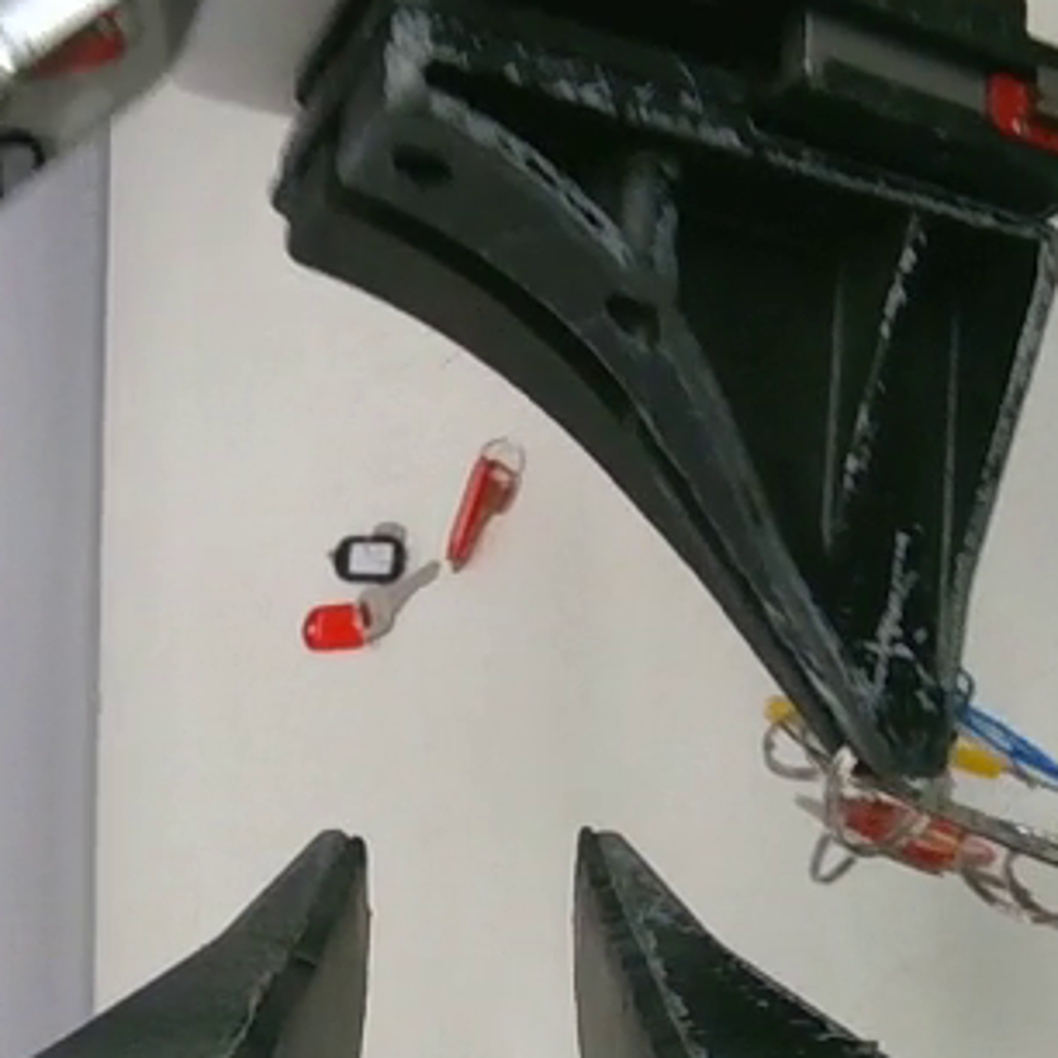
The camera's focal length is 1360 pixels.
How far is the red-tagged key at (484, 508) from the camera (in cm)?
59.8
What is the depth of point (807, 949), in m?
0.47
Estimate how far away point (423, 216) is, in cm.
17.7
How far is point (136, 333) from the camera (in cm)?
82.0
